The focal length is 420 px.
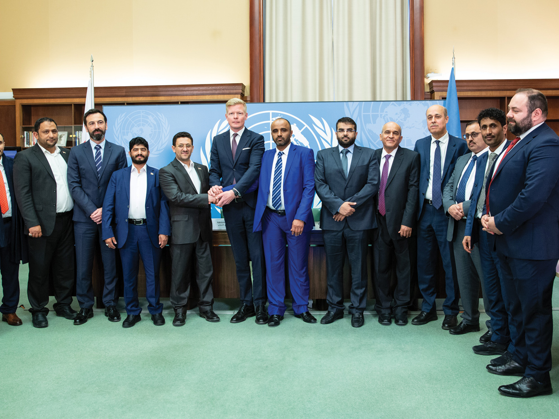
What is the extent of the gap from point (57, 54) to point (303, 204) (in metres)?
6.89

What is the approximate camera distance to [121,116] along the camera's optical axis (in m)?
5.39

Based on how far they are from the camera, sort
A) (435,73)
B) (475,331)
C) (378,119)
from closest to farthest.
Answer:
(475,331) → (378,119) → (435,73)

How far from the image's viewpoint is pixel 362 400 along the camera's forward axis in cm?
223

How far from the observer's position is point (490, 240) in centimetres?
252

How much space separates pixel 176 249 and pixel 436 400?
2.23 metres

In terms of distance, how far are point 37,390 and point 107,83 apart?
657 cm

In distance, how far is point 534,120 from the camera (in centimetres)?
221

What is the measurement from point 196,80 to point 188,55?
0.49 m

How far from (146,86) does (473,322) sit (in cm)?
612

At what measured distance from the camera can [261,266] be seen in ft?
11.7

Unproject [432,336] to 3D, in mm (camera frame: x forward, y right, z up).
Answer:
(3190, 1151, -958)

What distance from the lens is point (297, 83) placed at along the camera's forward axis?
24.4 feet

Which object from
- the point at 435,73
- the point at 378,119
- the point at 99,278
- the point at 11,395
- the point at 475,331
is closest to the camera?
the point at 11,395

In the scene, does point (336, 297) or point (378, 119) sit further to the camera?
point (378, 119)

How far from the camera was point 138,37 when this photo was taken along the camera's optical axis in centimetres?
765

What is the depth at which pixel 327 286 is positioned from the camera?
3.57 m

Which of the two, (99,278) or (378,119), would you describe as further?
(378,119)

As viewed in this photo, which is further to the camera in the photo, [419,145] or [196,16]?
[196,16]

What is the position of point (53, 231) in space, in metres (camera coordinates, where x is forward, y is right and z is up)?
(3.52, -1.93, -0.18)

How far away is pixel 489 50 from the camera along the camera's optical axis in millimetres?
7395

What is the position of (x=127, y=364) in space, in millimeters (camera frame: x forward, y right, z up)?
(2694, -988, -1007)

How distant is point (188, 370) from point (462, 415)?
61.2 inches
